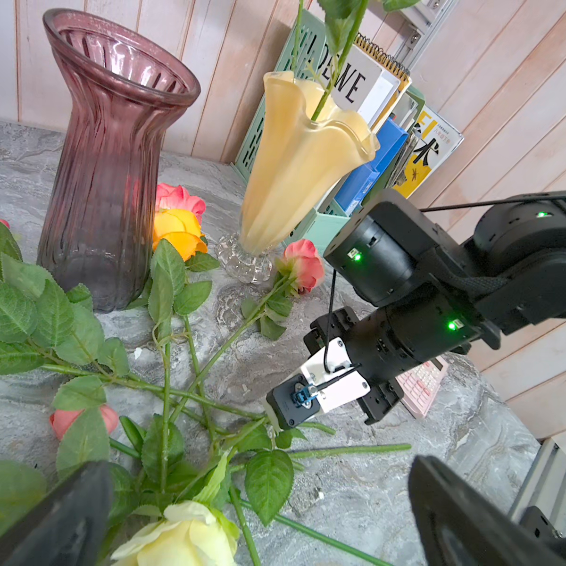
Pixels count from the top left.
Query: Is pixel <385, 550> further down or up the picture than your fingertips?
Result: In the picture, pixel <385, 550> appears further down.
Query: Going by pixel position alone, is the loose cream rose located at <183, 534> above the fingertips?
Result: No.
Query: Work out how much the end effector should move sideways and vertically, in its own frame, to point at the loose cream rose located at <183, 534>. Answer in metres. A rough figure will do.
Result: Move 0.04 metres left and 0.09 metres down.
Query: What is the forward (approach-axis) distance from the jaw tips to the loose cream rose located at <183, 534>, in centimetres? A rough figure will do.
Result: Around 3 centimetres to go.
